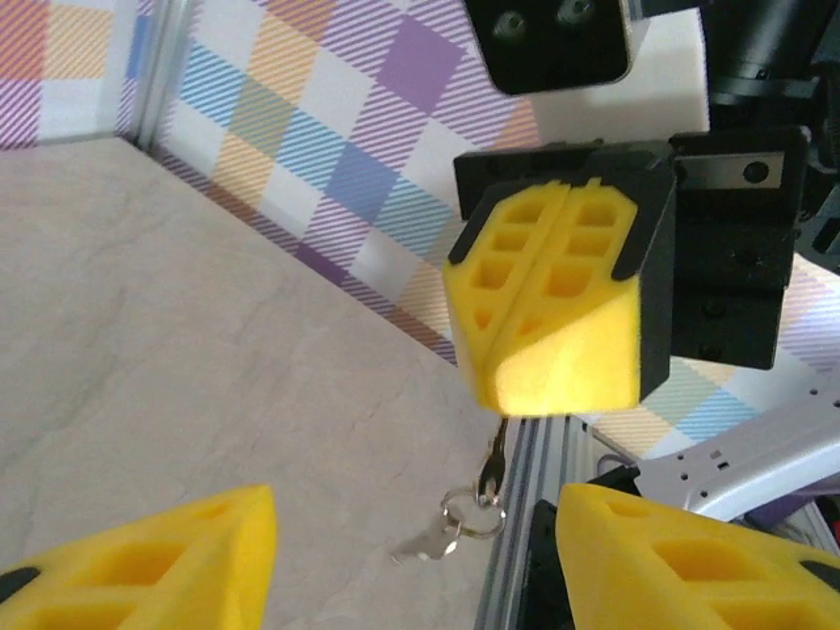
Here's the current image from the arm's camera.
With respect to the fingers, the small silver key is located on the right.
Looking down the gripper's axis, the fingertips are behind the small silver key by 0.266m.
In the camera picture, the jaws need to travel toward the small silver key by going down.
